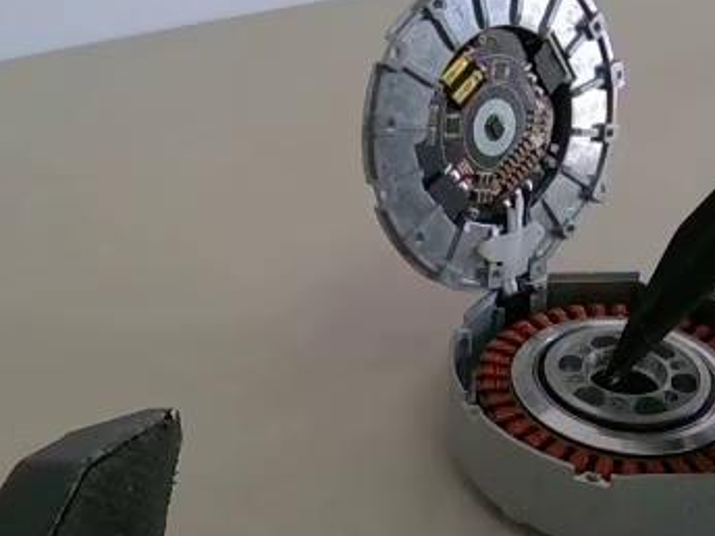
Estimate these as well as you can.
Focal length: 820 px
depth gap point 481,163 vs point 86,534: 13.9 cm
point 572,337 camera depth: 22.1 cm
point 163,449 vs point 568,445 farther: Point 568,445
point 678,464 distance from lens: 18.1 cm
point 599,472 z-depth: 18.0 cm
